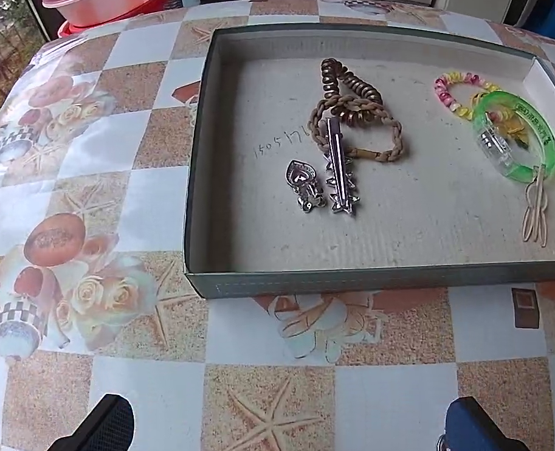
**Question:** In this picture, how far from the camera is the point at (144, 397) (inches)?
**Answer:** 6.8 in

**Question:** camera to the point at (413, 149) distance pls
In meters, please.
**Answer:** 0.241 m

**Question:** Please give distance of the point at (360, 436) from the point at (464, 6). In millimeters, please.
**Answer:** 1589 mm

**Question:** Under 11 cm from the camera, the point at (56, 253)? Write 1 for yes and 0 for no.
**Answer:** 0

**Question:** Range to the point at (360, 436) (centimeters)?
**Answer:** 15.8 cm

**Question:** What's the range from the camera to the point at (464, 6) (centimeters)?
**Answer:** 118.2 cm

